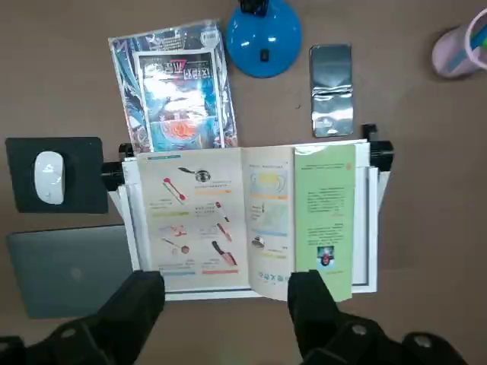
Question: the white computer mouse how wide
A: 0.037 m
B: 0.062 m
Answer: B: 0.062 m

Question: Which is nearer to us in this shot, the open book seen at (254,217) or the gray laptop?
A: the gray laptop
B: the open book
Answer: B: the open book

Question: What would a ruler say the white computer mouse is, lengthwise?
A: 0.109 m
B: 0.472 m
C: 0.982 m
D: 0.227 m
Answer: A: 0.109 m

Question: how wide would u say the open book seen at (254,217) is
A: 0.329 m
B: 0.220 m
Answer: A: 0.329 m

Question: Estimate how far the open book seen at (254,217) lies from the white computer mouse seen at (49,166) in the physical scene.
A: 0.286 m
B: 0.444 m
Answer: B: 0.444 m

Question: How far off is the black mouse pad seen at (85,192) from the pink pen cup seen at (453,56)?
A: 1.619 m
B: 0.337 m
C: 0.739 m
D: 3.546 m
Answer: C: 0.739 m

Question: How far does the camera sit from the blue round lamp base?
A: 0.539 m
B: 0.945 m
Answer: A: 0.539 m

